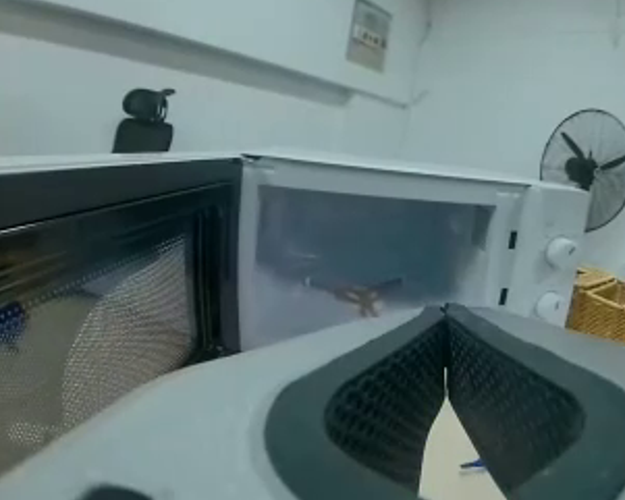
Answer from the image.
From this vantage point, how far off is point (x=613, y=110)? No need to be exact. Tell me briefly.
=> In this image, the depth of point (x=613, y=110) is roughly 1.28 m.
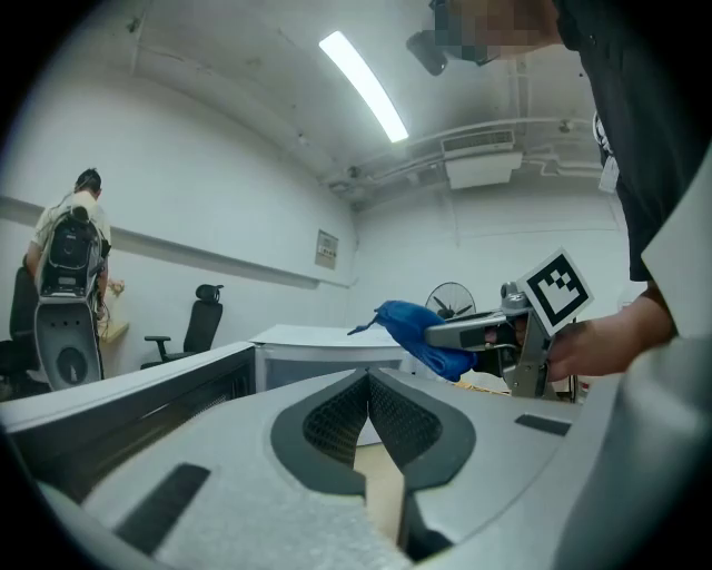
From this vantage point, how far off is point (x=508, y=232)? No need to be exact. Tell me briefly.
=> In this image, the depth of point (x=508, y=232) is roughly 1.74 m.
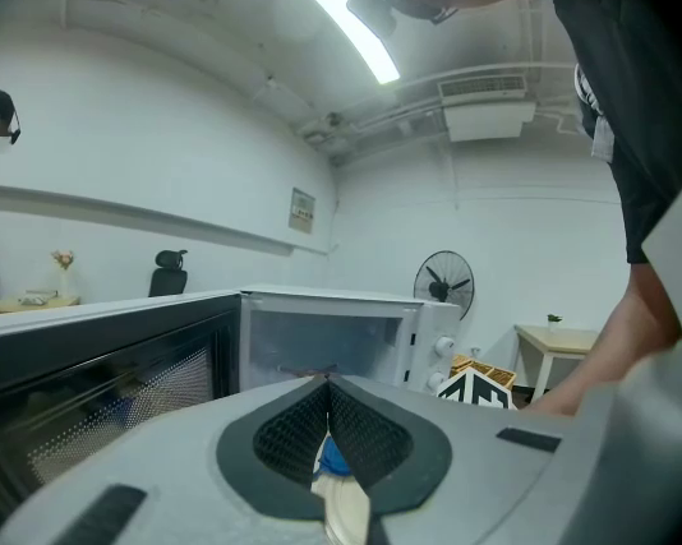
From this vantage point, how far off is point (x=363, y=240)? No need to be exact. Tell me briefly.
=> In this image, the depth of point (x=363, y=240) is roughly 2.70 m.
